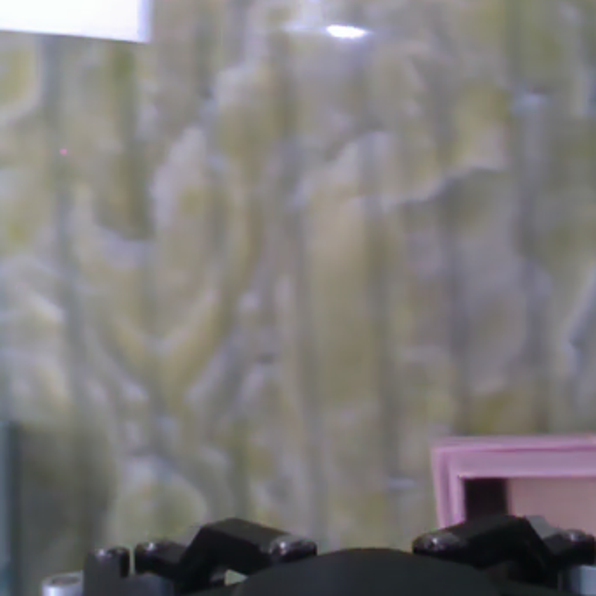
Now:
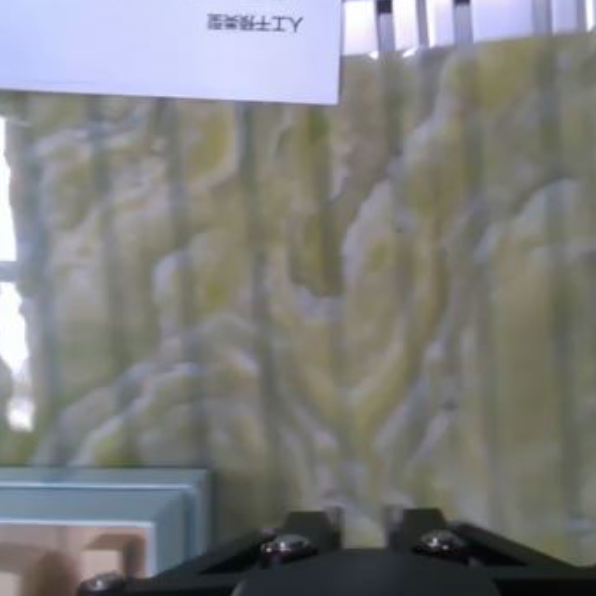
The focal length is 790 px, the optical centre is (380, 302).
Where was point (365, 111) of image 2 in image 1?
[174, 51]
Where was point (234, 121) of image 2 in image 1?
[36, 54]
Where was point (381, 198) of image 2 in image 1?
[192, 141]
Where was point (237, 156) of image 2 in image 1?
[42, 94]
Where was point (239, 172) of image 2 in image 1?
[42, 107]
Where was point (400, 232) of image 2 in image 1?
[212, 177]
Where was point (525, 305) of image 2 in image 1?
[339, 256]
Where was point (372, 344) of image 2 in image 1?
[182, 292]
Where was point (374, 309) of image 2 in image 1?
[184, 255]
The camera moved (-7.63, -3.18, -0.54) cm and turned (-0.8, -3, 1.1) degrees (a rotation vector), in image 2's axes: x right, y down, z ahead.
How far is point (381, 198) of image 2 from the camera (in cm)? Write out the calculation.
Match in image 1: (192, 141)
Lens distortion: small
Without the rotation = (192, 141) rotated by (0.8, 3, -1.1) degrees = (232, 135)
Disparity in x = 232 − 381 = -149 px
Pixels from centre = 232 − 380 = -148 px
Depth = (focal length × move right − pixels from centre × move ahead) ÷ disparity = (790 × (-7.63) − (-148) × (-0.54)) ÷ (-149) = (-6027.7 − 79.92) ÷ (-149) = -6107.62 ÷ (-149) = 41.0 cm
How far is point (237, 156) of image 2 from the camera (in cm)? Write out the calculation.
Match in image 1: (42, 94)
Lens distortion: small
Without the rotation = (42, 94) rotated by (0.8, 3, -1.1) degrees = (85, 93)
Disparity in x = 85 − 237 = -152 px
Pixels from centre = 85 − 380 = -295 px
Depth = (focal length × move right − pixels from centre × move ahead) ÷ disparity = (790 × (-7.63) − (-295) × (-0.54)) ÷ (-152) = (-6027.7 − 159.3) ÷ (-152) = -6187 ÷ (-152) = 40.7 cm
